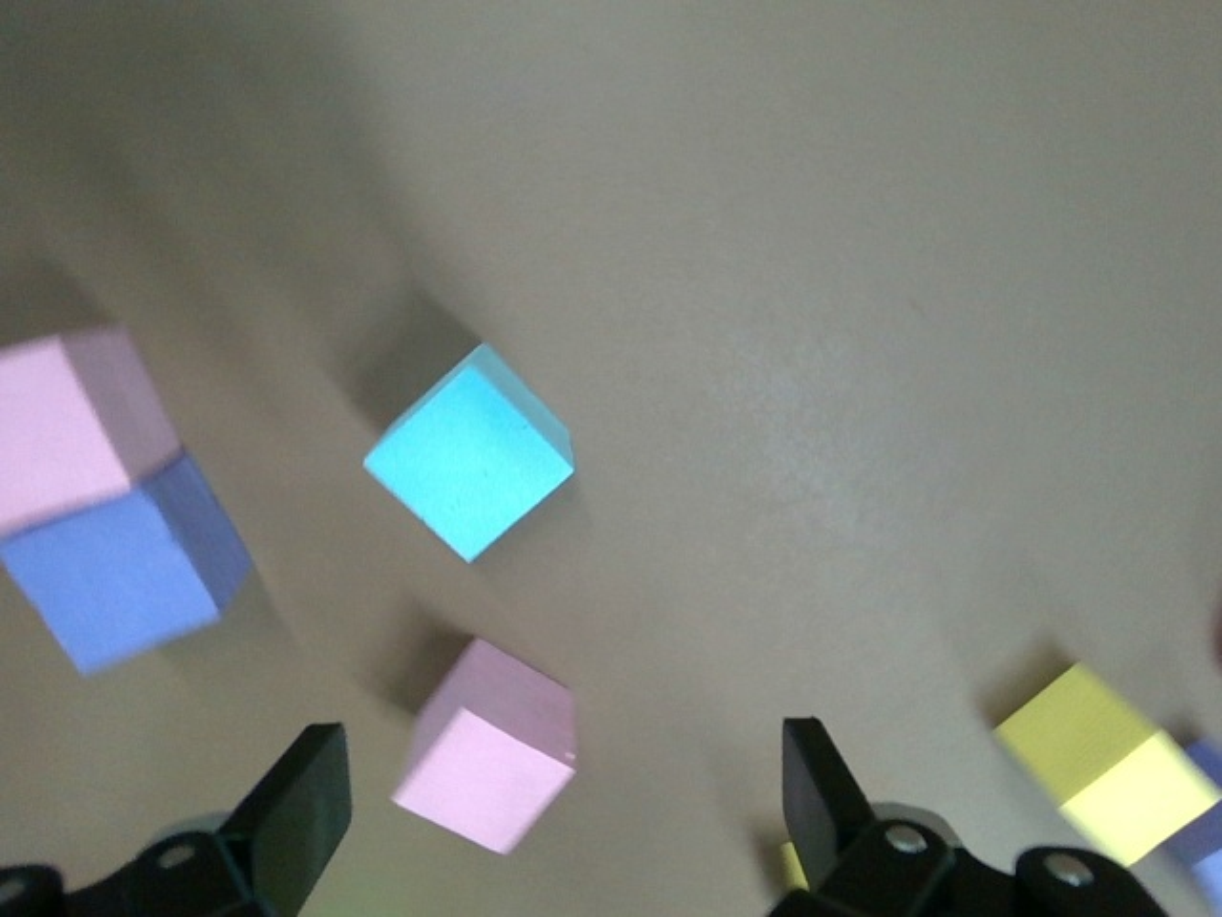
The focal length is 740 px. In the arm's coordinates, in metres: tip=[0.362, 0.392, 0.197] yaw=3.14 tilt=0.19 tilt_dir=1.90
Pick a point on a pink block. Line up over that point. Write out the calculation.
Pink block: at (493, 744)
Where the gripper would land: (562, 464)
Gap right in the picture: about -0.034 m
Gap up in the picture: about -0.109 m
Picture right, in the arm's axes = (cos(yaw), sin(yaw)) = (cos(3.14), sin(3.14)) = (-1.000, 0.002)
Picture up, in the arm's axes = (-sin(yaw), cos(yaw)) = (-0.002, -1.000)
Move = gap right * picture right + gap up * picture up = -0.034 * (-1.000, 0.002) + (-0.109) * (-0.002, -1.000) = (0.034, 0.109) m
New position = tip + move = (0.362, 0.392) + (0.034, 0.109) = (0.396, 0.501) m
Distance to move = sqrt(0.034^2 + 0.109^2) = 0.114 m
Lined up to begin with (within 0.02 m)? 0.114 >= 0.02, so no
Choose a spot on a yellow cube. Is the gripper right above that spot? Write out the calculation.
Yellow cube: at (1117, 774)
Where the gripper would land: (562, 464)
Gap right in the picture: about 0.270 m
Gap up in the picture: about -0.152 m
Picture right, in the arm's axes = (cos(yaw), sin(yaw)) = (cos(3.14), sin(3.14)) = (-1.000, 0.002)
Picture up, in the arm's axes = (-sin(yaw), cos(yaw)) = (-0.002, -1.000)
Move = gap right * picture right + gap up * picture up = 0.270 * (-1.000, 0.002) + (-0.152) * (-0.002, -1.000) = (-0.270, 0.153) m
New position = tip + move = (0.362, 0.392) + (-0.270, 0.153) = (0.092, 0.545) m
Distance to move = sqrt((-0.270)^2 + 0.153^2) = 0.310 m
Lined up (within 0.02 m)? 0.310 >= 0.02, so no
